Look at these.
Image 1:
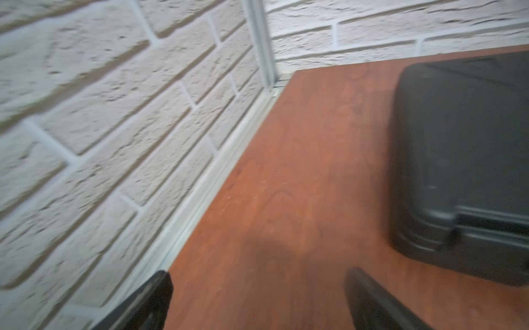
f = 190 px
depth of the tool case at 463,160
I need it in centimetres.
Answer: 11.8
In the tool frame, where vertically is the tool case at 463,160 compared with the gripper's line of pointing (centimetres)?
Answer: 3.9 up
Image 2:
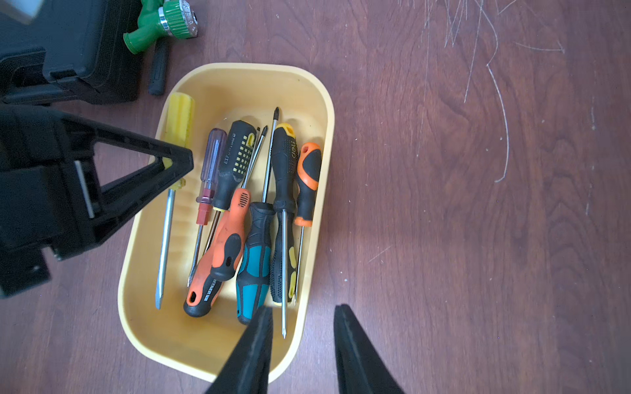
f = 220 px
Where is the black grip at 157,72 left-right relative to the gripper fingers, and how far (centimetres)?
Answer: 19.4 to the left
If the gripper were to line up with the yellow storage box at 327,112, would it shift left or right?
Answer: right
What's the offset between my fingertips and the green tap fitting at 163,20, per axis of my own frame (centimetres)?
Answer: 17.6 to the left, then 14.4 up, then 26.6 forward
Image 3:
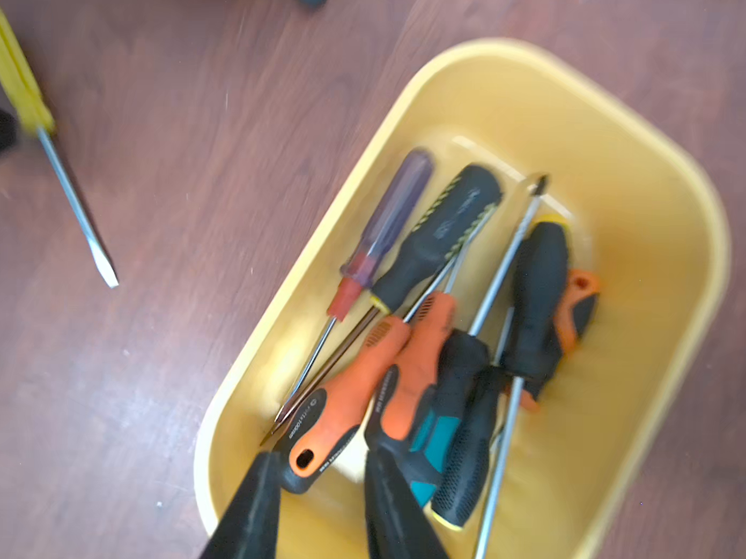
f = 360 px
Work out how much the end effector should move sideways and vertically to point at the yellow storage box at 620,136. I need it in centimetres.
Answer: 14.0 to the right, then 6.4 up
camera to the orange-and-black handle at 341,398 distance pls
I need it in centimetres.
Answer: 18.7
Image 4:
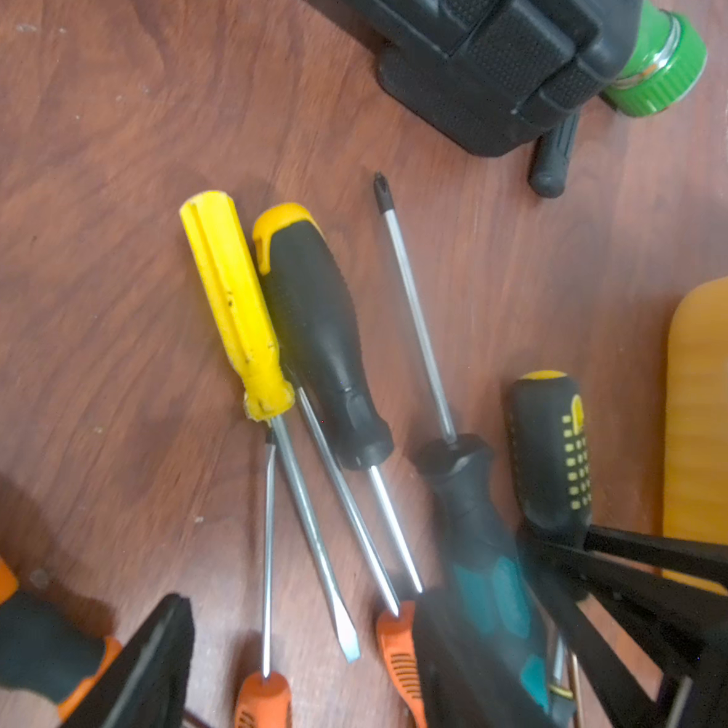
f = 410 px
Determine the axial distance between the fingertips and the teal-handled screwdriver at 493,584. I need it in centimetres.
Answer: 3.9
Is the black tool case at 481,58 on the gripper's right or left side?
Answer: right
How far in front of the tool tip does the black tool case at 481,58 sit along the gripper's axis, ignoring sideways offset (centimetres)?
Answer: 11.0
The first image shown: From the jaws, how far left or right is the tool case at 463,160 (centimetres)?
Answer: 13.0 to the right
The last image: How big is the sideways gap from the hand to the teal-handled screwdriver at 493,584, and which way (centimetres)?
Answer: 6.8 to the right
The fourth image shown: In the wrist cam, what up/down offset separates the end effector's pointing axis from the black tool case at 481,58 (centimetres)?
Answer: 11.3 up
